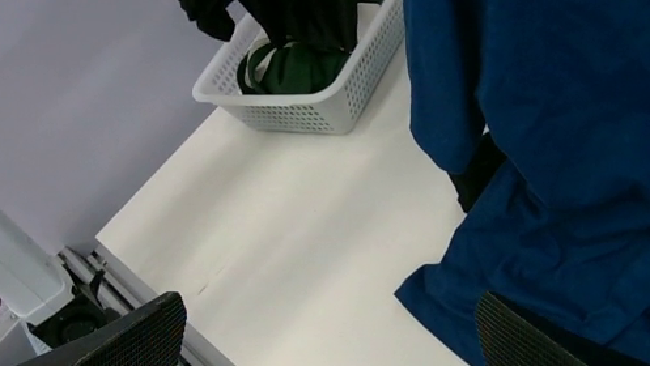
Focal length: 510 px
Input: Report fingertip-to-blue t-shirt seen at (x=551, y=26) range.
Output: 27.1 cm
